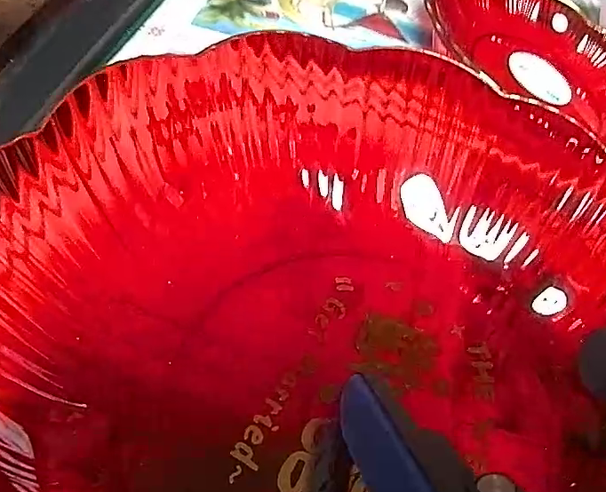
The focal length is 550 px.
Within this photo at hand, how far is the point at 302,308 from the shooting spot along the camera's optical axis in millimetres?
144

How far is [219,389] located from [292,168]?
0.219 ft

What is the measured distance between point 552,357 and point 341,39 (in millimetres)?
190

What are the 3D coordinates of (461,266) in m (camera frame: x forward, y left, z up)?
(0.163, -0.049, -0.006)

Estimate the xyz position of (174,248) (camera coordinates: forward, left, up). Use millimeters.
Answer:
(138, 33, -1)

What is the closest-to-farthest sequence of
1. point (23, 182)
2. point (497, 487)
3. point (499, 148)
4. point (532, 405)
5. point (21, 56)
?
point (497, 487), point (23, 182), point (532, 405), point (499, 148), point (21, 56)

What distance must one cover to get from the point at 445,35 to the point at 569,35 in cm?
12.2

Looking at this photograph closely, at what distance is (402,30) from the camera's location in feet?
0.952

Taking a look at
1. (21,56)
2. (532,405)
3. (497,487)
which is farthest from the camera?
(21,56)

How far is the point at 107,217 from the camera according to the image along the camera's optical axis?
0.423 feet

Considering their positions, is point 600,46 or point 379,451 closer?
point 379,451

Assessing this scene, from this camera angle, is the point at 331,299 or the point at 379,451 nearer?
the point at 379,451

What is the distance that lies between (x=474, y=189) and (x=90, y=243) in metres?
0.114

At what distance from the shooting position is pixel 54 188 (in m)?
0.121

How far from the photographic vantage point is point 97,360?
119 mm

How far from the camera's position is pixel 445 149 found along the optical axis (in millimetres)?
166

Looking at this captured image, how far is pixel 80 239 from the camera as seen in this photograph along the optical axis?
0.124 metres

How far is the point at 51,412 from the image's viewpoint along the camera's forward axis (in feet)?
0.352

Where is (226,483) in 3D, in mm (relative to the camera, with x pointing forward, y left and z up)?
(113, 15, -53)

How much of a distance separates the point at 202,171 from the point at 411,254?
6.6 cm

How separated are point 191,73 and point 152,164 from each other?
31mm

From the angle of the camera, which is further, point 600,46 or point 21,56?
point 600,46

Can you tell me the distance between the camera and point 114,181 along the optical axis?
5.18 inches
